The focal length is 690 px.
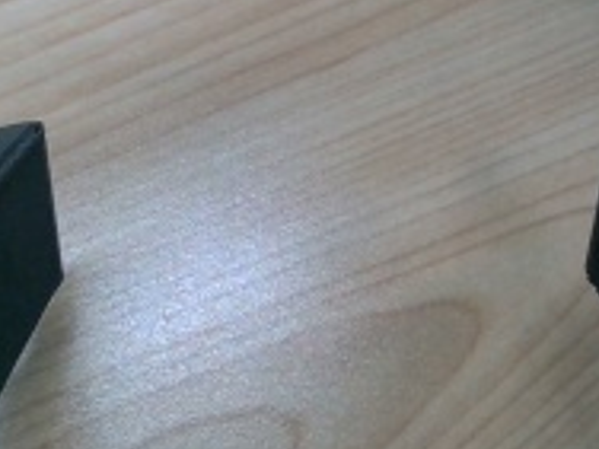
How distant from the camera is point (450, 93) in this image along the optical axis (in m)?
0.141

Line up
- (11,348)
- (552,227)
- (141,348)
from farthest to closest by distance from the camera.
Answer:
(552,227)
(141,348)
(11,348)

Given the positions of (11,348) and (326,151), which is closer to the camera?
(11,348)

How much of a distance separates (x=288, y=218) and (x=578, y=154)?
0.061 m

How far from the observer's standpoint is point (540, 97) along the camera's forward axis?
0.472ft

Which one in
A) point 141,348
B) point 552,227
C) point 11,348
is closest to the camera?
point 11,348

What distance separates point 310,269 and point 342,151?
0.025 metres

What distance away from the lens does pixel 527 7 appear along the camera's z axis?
156mm

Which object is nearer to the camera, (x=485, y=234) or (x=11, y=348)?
(x=11, y=348)

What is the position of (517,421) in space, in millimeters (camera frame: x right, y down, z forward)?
(34, 31, 112)

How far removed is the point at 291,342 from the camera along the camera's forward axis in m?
0.112

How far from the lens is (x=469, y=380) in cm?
11.3

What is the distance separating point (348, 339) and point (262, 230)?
0.93 inches

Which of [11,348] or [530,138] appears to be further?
[530,138]

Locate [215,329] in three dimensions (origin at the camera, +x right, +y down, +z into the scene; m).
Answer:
(-0.014, 0.017, 0.111)

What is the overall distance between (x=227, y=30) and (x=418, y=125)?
1.71 inches

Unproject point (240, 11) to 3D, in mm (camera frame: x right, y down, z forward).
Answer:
(-12, -45, 142)

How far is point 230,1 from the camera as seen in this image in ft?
0.470

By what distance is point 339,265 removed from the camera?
11.9 cm

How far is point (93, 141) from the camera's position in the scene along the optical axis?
123 mm

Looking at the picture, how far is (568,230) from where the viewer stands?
13.0 cm

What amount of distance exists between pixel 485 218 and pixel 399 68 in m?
0.036

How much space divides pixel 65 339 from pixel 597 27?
131 millimetres
